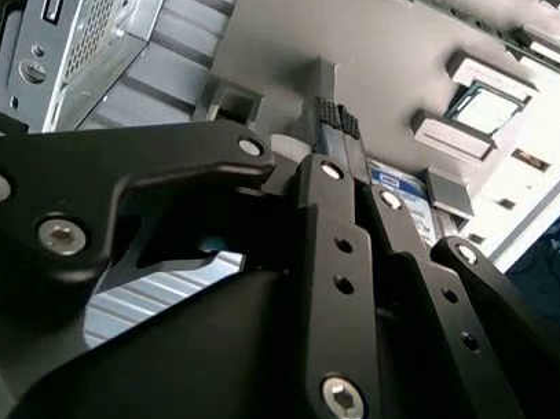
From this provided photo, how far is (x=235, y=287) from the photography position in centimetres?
8.7

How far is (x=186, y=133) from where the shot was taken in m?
0.107

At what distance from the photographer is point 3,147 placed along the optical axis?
0.267 ft

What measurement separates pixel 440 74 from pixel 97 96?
217 millimetres

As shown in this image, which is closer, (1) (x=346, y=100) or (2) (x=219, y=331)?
(2) (x=219, y=331)

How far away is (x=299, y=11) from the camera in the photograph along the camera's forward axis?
0.337 m

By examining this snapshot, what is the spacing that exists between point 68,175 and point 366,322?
5.0 centimetres

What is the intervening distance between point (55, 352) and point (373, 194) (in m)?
0.078

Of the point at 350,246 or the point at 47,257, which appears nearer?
the point at 47,257

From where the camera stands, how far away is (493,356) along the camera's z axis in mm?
87

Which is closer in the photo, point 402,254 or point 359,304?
point 359,304

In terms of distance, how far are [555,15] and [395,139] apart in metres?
0.128

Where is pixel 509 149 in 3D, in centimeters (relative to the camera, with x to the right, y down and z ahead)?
(16.5, -4.3, 38.4)

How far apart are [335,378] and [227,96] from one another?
31.3 centimetres

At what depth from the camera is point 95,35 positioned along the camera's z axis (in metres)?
0.278

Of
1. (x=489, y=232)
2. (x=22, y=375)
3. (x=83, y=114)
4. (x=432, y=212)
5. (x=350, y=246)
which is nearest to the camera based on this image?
(x=22, y=375)

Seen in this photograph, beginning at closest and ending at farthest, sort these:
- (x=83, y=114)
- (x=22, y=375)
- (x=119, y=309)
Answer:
(x=22, y=375) → (x=83, y=114) → (x=119, y=309)

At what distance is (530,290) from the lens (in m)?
1.538

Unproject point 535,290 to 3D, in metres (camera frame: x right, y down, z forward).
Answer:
(0.726, 0.230, 1.538)

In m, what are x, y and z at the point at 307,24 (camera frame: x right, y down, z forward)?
(0.018, -0.119, 0.342)

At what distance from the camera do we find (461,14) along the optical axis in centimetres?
32.4

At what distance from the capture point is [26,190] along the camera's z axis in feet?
0.252

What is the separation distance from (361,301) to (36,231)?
48 millimetres
